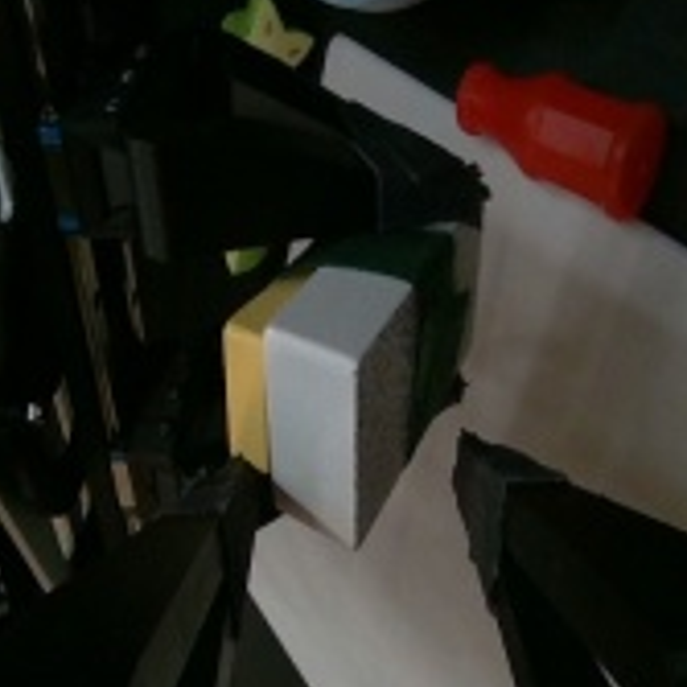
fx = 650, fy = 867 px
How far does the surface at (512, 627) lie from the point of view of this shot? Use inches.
4.8 in.
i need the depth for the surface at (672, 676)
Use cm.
7.3 cm.
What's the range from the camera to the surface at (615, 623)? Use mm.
85 mm.
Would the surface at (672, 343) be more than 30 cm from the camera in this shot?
No.
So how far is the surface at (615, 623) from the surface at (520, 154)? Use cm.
17.9 cm.
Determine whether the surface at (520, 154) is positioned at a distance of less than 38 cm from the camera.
Yes.
